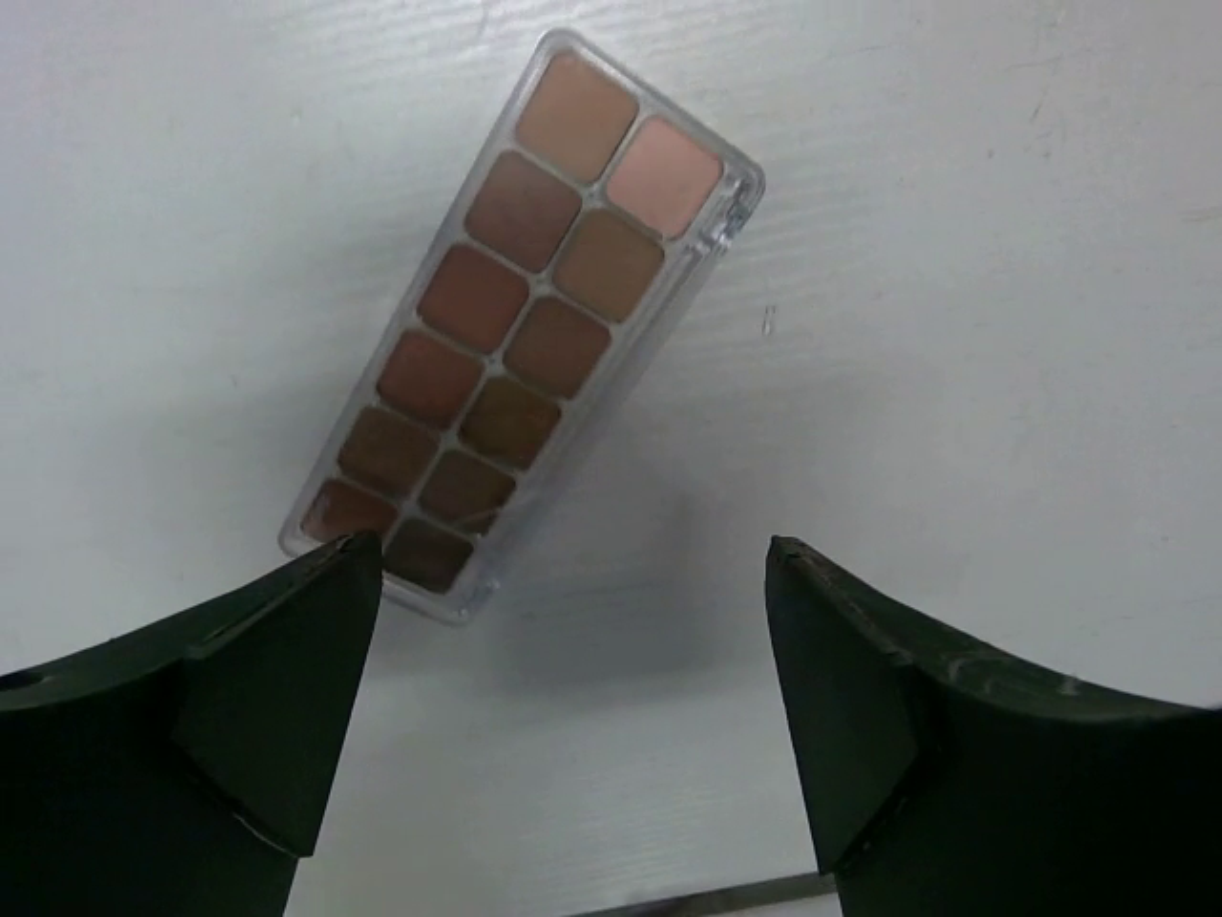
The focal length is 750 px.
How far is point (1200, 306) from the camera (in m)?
0.18
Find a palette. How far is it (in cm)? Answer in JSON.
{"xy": [600, 205], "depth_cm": 15.5}
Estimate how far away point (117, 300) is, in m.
0.16
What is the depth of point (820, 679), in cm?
11.1
